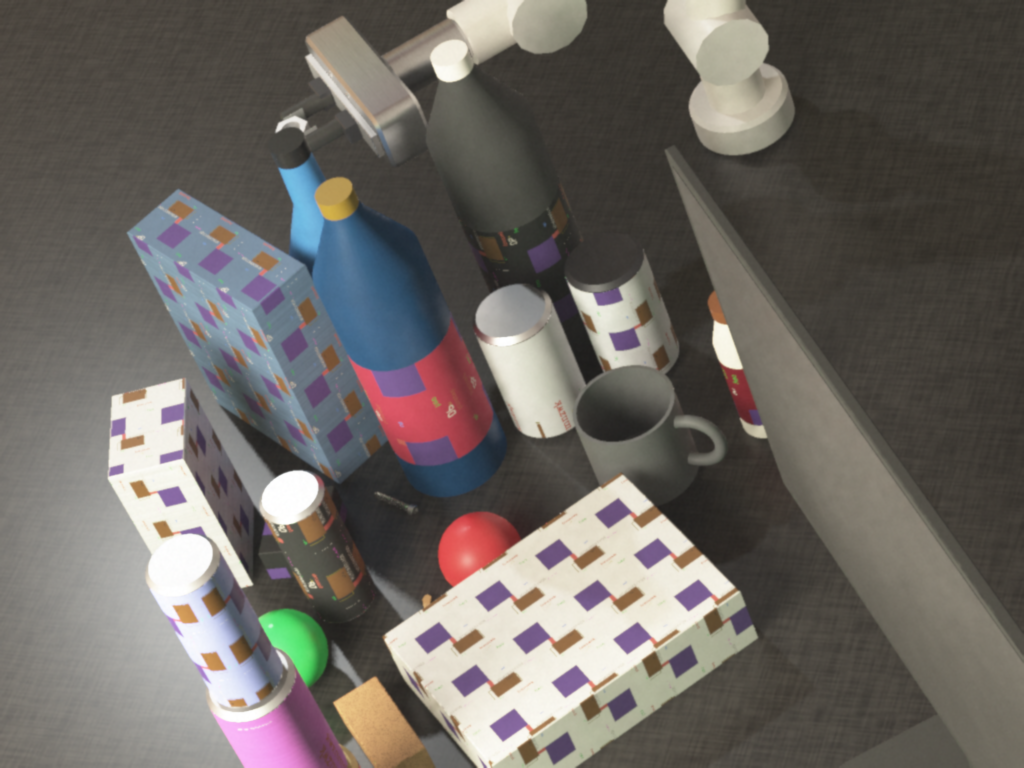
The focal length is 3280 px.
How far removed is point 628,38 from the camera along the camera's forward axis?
9.785ft

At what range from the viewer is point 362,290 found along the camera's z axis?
2.498 meters

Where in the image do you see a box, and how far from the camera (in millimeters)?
[259, 334], 2589 millimeters

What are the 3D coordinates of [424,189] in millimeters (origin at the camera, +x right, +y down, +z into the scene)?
(-78, -174, 2925)

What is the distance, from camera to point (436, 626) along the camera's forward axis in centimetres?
249.7

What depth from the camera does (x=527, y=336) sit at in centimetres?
259.0

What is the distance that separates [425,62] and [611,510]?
1.401ft

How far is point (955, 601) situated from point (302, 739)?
555 millimetres

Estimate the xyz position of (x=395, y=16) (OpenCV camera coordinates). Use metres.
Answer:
(-0.110, -0.348, 3.102)

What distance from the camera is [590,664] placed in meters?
2.428

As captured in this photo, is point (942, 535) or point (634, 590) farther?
point (634, 590)

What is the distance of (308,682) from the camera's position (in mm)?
2543

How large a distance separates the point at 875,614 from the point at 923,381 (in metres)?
0.359

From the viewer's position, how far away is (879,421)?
2.584 m

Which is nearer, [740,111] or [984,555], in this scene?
[984,555]

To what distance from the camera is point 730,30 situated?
2742 millimetres

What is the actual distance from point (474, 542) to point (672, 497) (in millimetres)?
169

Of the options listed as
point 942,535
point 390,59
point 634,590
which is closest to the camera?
point 942,535
